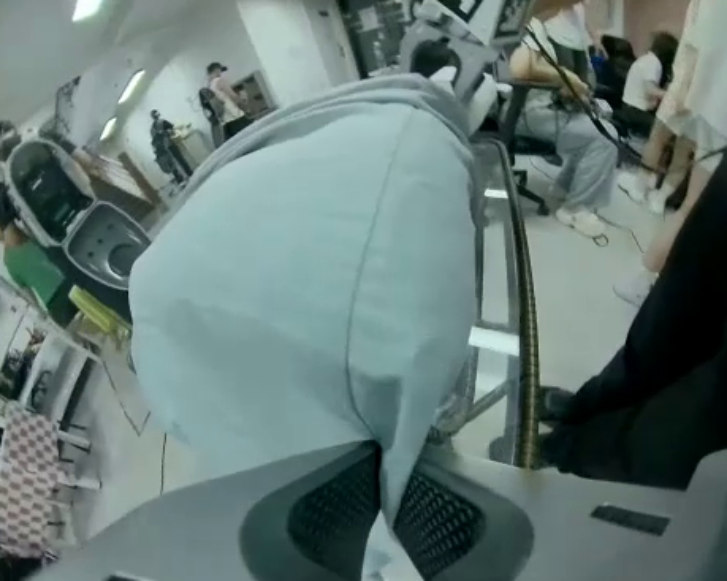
- How far is the surface at (x=201, y=138) located from the surface at (x=487, y=379)?
- Around 5457 mm.
- I need to know: is the surface at (x=574, y=220) nearer the camera than the surface at (x=487, y=379) is? Write 1 for yes and 0 for no.
- 0
- How far away does the surface at (x=545, y=295) sit from the point where this was shot?
- Around 877 mm.
- Depth-wise, the surface at (x=485, y=247) or the surface at (x=480, y=317): which comes first?
- The surface at (x=480, y=317).
- What's the spatial distance between the surface at (x=545, y=295) and the surface at (x=499, y=341)?
- Around 967 mm.
- Please tell me the depth of the surface at (x=201, y=138) as seen from the camera.
- Around 3641 mm.
